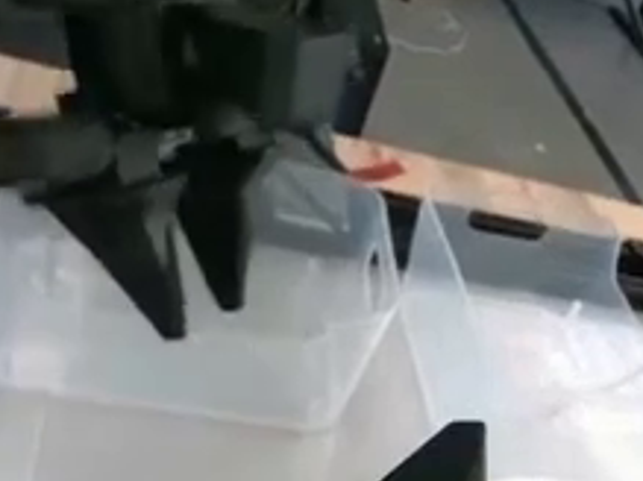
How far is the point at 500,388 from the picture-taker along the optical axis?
567 mm

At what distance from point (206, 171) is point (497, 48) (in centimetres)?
336.8

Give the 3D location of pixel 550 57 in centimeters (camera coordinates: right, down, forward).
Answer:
(88.5, -71.2, 366.0)

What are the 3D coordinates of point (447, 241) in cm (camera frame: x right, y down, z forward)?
(9.0, 0.1, 67.3)

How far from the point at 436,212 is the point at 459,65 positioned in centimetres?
278.1

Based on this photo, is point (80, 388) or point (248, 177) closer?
point (248, 177)

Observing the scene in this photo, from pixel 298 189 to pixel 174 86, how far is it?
25.4cm

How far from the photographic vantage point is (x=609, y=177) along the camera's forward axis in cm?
291.8

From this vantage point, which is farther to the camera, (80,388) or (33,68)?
(33,68)

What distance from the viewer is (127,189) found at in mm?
371

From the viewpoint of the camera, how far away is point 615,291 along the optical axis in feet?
2.230

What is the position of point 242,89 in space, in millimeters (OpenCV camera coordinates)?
(-27, -57, 381)

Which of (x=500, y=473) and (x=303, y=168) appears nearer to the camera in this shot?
(x=500, y=473)

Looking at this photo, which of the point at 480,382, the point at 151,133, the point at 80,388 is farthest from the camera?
the point at 480,382

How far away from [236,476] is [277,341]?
110mm

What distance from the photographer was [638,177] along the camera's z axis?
2.987m

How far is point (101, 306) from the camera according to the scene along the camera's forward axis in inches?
21.36

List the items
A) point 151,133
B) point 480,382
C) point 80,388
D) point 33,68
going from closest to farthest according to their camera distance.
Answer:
1. point 151,133
2. point 80,388
3. point 480,382
4. point 33,68

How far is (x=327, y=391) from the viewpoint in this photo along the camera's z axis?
1.731 ft

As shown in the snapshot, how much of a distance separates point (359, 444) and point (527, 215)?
1.057 ft

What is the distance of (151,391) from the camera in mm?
498

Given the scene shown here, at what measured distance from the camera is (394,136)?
271.8 centimetres

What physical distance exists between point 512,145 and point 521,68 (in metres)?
0.732
